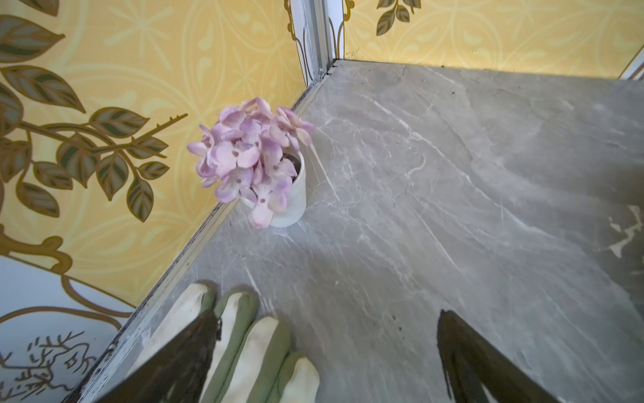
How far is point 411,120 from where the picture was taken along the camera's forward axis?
1.021 ft

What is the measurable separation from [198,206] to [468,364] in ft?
1.03

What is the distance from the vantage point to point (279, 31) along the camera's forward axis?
1.193 ft

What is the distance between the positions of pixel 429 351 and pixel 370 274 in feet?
0.21

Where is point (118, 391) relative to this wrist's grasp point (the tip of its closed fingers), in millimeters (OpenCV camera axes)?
(-54, -2, -36)

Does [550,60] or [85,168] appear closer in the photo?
[85,168]

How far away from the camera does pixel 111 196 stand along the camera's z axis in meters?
0.21

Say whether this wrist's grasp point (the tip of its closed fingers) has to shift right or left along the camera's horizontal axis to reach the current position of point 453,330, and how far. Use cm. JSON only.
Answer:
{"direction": "right", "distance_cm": 4.7}

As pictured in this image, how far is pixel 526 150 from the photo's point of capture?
0.834ft

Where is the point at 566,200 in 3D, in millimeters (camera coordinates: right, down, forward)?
(228, 6, 211)

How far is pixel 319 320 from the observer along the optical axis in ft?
0.60

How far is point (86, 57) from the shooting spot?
0.615 feet

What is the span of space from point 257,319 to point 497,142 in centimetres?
31.3

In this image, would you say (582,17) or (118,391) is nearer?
(118,391)

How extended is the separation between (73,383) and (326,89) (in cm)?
45.6

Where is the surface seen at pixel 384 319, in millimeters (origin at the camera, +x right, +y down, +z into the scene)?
(48, 92, 177)

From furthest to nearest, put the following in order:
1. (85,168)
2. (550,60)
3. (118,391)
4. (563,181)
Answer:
(550,60) → (563,181) → (85,168) → (118,391)

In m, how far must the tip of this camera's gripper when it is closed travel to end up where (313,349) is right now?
0.10

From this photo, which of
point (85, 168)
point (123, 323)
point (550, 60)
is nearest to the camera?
point (85, 168)

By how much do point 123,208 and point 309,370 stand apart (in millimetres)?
228

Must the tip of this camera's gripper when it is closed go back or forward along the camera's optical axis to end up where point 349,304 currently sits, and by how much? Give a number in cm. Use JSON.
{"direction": "forward", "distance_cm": 9.2}

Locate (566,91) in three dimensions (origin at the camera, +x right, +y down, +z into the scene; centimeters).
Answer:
(32.7, -13.1, 30.3)

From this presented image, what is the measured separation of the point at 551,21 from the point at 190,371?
1.717ft

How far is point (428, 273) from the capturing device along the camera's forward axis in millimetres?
191

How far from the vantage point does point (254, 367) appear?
16.0 centimetres

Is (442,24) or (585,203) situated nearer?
(585,203)

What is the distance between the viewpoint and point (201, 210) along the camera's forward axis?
30.4 centimetres
